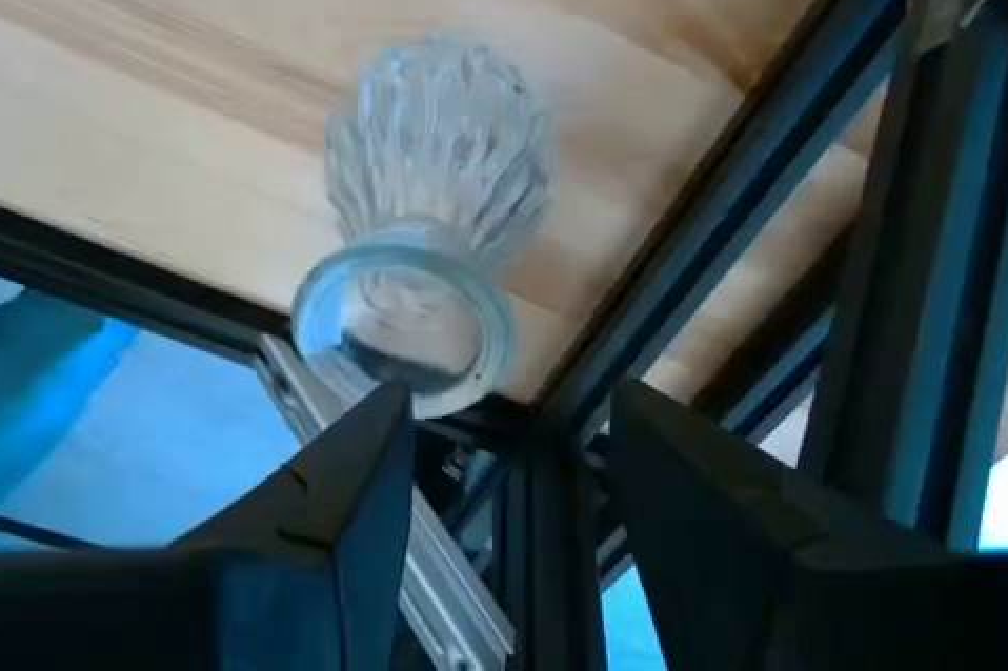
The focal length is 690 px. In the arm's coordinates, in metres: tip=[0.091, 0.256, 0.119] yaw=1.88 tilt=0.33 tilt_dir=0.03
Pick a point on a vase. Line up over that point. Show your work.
Vase: pixel (438, 158)
Going straight down, the gripper lands at: (529, 104)
Offset right in the image ≈ -0.024 m
Offset up in the image ≈ -0.009 m
Image right, in the arm's axes = (cos(yaw), sin(yaw)) = (cos(1.88), sin(1.88)) = (-0.304, 0.953)
Image up, in the arm's axes = (-sin(yaw), cos(yaw)) = (-0.953, -0.304)
Move = offset right × image right + offset up × image up = -0.024 × (-0.304, 0.953) + (-0.009) × (-0.953, -0.304) = (0.016, -0.020) m
Target = tip + move = (0.091, 0.256) + (0.016, -0.020) = (0.107, 0.236) m
Length of the move = √(0.016² + (-0.020)²) = 0.026 m
Lined up before moving (within 0.02 m)? 0.026 ≥ 0.02, so no
